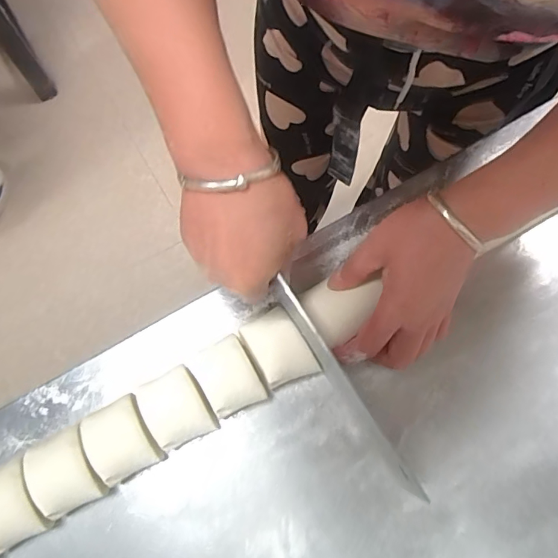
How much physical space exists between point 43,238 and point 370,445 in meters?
1.119

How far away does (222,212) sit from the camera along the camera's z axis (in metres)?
0.281

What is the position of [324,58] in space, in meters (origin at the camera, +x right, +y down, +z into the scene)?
(0.050, -0.243, 0.510)

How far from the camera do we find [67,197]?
4.077ft

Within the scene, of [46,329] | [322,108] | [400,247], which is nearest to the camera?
[400,247]

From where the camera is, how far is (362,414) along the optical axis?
0.366 meters

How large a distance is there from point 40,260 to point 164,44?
1.096 metres

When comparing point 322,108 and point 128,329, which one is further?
point 128,329

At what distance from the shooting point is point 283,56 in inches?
20.56

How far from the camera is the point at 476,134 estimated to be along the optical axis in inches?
20.94

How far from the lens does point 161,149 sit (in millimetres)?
1251

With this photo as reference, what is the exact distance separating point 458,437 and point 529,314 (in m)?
0.120

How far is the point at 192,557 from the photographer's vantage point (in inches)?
13.26

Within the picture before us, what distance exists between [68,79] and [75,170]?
28.5 cm

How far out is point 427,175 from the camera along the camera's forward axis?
16.69 inches

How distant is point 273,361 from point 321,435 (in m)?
0.073

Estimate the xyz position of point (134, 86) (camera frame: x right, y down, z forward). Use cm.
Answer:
(-41.4, -55.1, 132.6)

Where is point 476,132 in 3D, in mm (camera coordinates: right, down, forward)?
(227, -167, 531)

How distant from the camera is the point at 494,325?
38.1cm

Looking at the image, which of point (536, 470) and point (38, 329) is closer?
point (536, 470)

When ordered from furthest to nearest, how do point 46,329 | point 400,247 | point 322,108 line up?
point 46,329 → point 322,108 → point 400,247

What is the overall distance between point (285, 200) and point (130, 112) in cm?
117.3

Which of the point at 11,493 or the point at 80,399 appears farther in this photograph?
the point at 80,399
